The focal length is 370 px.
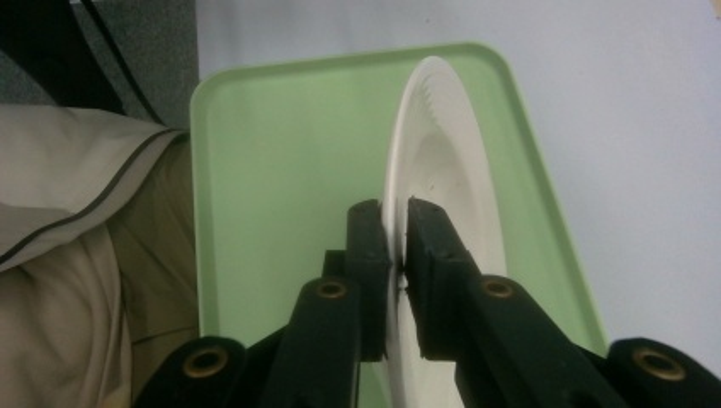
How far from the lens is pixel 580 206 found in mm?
292

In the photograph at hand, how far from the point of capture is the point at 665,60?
34.2cm

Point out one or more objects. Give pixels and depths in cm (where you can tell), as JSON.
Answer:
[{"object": "beige sleeve", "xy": [77, 255], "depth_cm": 27.6}, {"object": "white plate", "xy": [442, 170]}]

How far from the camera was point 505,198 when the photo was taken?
0.947ft

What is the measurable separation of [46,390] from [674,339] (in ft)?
1.402

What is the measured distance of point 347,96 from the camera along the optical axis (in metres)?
0.309

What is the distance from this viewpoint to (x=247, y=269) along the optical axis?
0.852ft

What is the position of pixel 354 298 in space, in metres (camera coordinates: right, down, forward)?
(-0.001, 0.017, 0.066)

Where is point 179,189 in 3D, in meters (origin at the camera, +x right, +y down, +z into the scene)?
(-0.165, -0.013, 0.336)

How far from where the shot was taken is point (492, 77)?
32.4 cm

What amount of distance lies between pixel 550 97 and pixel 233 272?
0.980 ft

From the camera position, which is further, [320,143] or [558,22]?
[558,22]

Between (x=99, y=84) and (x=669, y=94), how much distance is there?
0.573 meters

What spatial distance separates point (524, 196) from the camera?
0.289 metres

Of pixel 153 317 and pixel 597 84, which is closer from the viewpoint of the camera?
pixel 153 317

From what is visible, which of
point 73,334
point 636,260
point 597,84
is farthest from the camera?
point 597,84

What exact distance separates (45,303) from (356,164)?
24.0 centimetres

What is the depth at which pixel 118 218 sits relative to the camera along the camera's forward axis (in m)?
0.314
